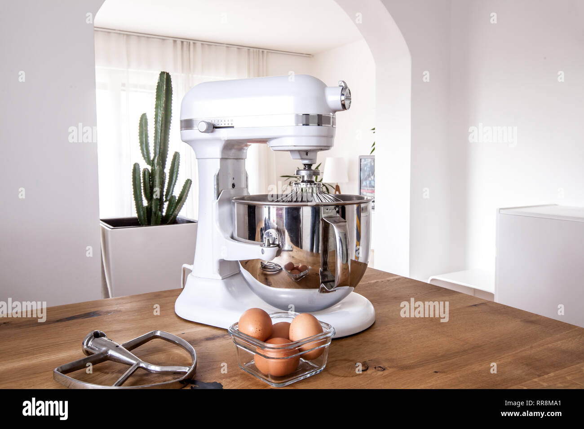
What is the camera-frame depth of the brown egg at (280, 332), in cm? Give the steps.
Edge pixels: (272, 331), (289, 331)
True size parallel to the image plane: about 2.4 cm
Size in pixels = 289 - 272 = 17 px
Focal length: about 450 px
Depth = focal length * true size / size in pixels = 450 * 2.4 / 17 = 63.5 cm
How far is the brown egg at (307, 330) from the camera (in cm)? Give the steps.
Edge pixels: (306, 313), (306, 359)
True size parallel to the image plane: about 6.2 cm
Size in pixels = 359 - 313 = 46 px
Depth = focal length * true size / size in pixels = 450 * 6.2 / 46 = 60.7 cm
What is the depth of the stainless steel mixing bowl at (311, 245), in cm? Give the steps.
Edge pixels: (233, 236), (370, 236)
True size parallel to the image plane: about 22.4 cm
Size in pixels = 370 - 233 = 137 px
Depth = focal length * true size / size in pixels = 450 * 22.4 / 137 = 73.6 cm
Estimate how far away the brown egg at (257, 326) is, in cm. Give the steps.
Edge pixels: (240, 316), (272, 330)
True size parallel to the image plane: about 4.8 cm
Size in pixels = sqrt((272 - 240)^2 + (330 - 316)^2) = 35 px
Depth = focal length * true size / size in pixels = 450 * 4.8 / 35 = 61.7 cm
